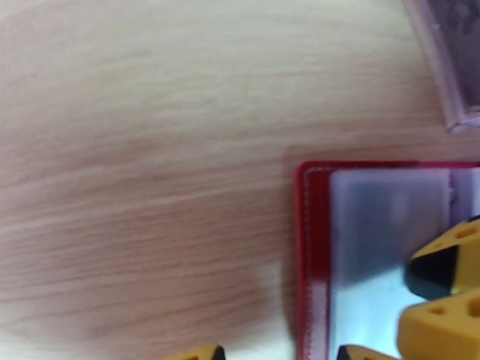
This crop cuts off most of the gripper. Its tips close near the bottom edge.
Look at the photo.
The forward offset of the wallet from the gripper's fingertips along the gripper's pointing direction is 4.5 cm.
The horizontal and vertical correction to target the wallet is 3.1 cm to the right and 2.5 cm up.
